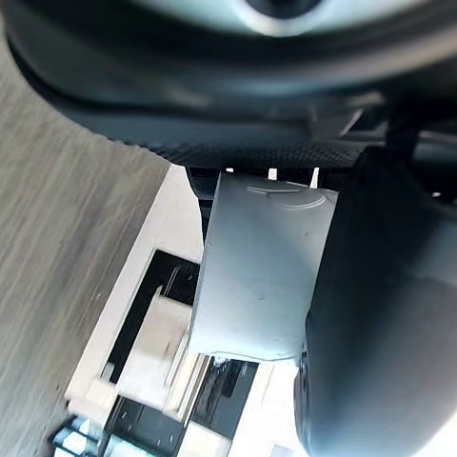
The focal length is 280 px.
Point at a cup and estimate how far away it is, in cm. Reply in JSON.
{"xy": [266, 276], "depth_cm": 9.0}
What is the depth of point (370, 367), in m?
0.05
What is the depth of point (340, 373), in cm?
5.8
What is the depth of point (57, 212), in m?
0.91
